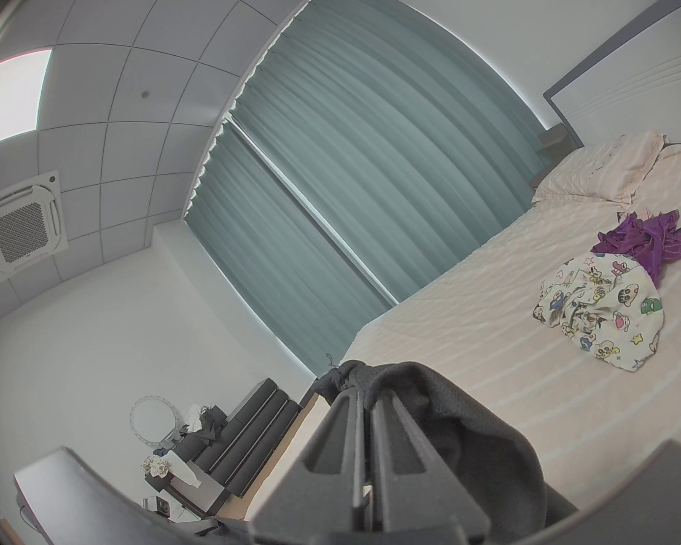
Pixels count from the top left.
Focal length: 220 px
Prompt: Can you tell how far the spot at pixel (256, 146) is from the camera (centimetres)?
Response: The camera is 190.5 cm from the spot at pixel (256, 146).

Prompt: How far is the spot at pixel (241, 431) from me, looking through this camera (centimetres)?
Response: Estimated at 175.8 cm.

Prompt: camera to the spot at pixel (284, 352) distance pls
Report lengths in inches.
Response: 105.7 in or so.

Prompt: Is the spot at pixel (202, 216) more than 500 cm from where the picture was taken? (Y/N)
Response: N

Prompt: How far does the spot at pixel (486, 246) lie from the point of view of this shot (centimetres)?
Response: Somewhere near 110.3 cm.

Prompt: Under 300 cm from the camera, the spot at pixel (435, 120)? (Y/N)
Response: Y

